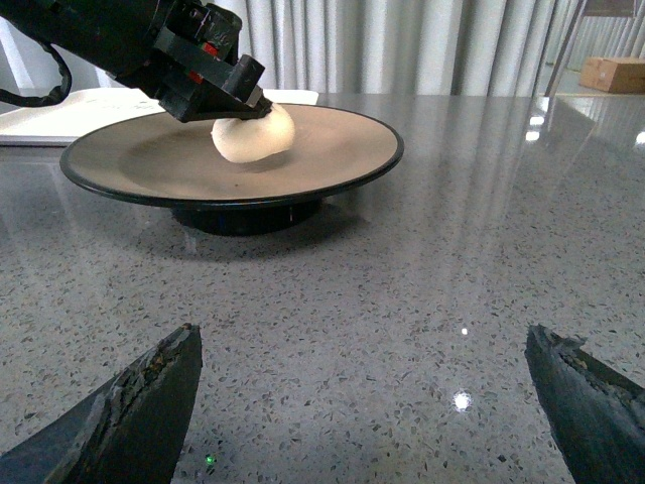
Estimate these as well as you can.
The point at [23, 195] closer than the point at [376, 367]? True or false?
False.

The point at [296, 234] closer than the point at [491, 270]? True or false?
False.

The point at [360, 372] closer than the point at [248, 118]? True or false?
True.

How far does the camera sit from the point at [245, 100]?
22.9 centimetres.

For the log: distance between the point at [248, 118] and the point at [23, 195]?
19.9 centimetres.

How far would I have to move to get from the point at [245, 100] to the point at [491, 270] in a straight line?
17.0 centimetres.

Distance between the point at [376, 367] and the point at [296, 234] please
11.9 centimetres.

